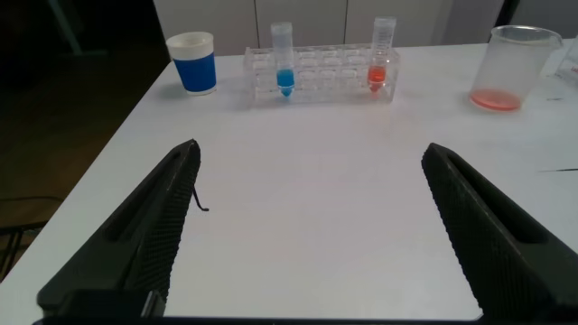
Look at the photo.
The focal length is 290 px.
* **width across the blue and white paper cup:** 6.5 cm
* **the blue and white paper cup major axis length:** 10.6 cm
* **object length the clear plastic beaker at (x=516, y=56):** 12.0 cm
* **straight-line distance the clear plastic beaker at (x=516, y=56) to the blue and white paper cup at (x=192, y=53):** 46.6 cm
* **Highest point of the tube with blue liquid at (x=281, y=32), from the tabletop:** 11.5 cm
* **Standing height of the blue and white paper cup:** 9.0 cm
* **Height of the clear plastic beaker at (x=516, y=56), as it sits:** 10.4 cm
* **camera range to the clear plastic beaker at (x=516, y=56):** 38.6 cm
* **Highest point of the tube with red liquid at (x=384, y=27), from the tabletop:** 12.0 cm
